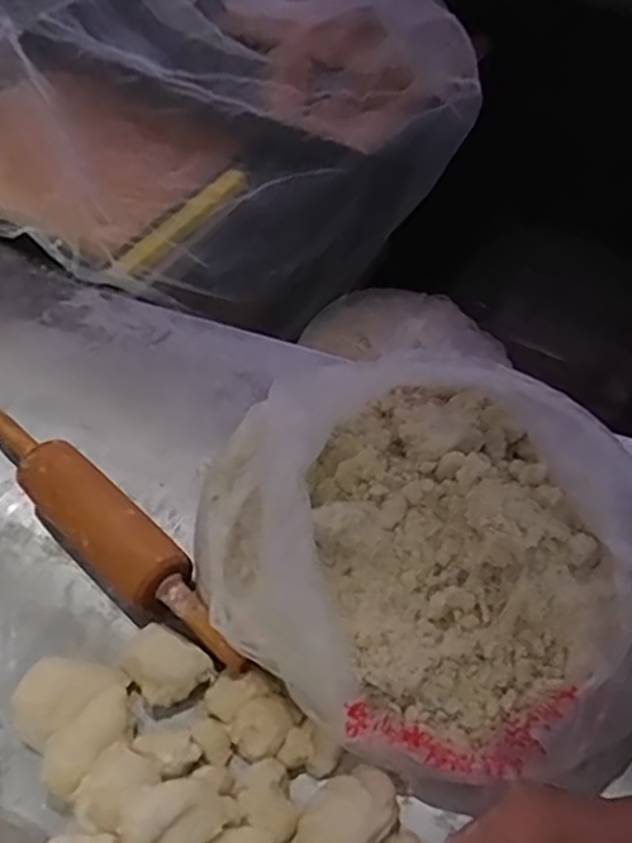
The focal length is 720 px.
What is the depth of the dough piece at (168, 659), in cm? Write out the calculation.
Edges: (140, 630), (190, 695)
Real size ≈ 5.7 cm
Size in the image = sqrt((190 - 140)^2 + (695 - 630)^2) = 82 px
Depth = focal length * real size / size in the image = 720 * 5.7 / 82 = 50.0 cm
